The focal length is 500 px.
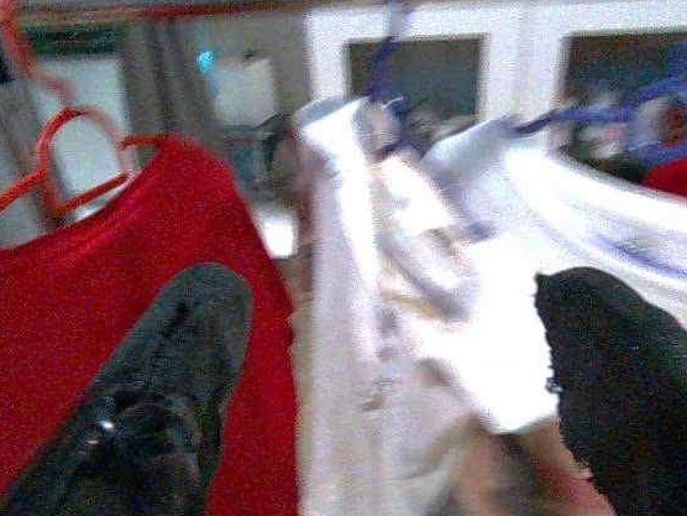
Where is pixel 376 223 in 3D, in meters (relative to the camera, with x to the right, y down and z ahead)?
(0.022, -0.023, 0.339)

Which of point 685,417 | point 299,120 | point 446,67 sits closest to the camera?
point 685,417

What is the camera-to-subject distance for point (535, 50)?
0.802 metres

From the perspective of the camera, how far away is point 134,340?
0.073 meters

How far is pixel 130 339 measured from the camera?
0.241ft

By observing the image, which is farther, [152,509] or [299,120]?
[299,120]

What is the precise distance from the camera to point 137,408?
0.063m

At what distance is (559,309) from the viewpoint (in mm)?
95

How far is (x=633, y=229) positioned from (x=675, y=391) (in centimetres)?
26.9

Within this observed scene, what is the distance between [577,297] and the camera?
8.9 centimetres

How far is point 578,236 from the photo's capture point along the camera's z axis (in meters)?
0.314

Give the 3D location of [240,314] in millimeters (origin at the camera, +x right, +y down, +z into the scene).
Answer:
(-19, 11, 96)

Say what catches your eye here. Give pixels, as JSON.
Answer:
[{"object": "hanger", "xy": [52, 147]}]

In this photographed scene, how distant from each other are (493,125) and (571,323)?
0.956 feet

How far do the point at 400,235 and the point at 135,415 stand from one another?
28.1 centimetres

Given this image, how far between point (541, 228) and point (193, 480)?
0.995 feet

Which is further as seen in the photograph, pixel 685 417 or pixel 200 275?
pixel 200 275

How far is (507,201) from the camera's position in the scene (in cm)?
34.4
